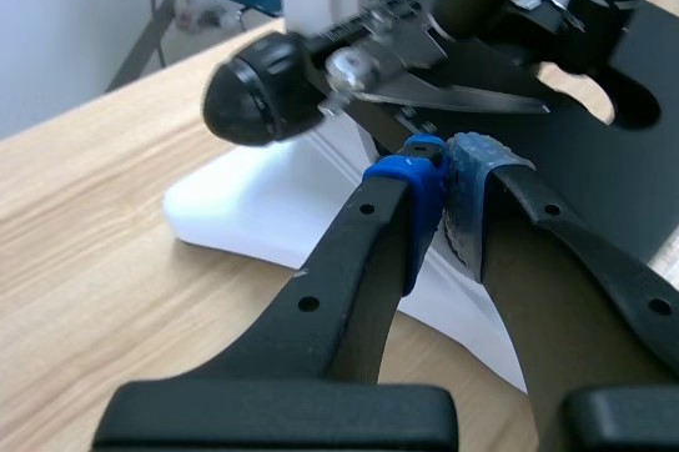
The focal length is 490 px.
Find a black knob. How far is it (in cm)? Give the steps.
Pixel: (262, 99)
Opposite edges: (244, 49), (274, 140)
Size in pixels = sqrt((274 - 244)**2 + (140 - 49)**2) = 96 px
Actual size ~ 4.6 cm
Distance from the camera = focal length * actual size / size in pixels = 490 * 4.6 / 96 = 23.5 cm
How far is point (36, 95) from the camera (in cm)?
112.6
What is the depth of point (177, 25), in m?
1.62
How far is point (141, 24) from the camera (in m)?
1.45
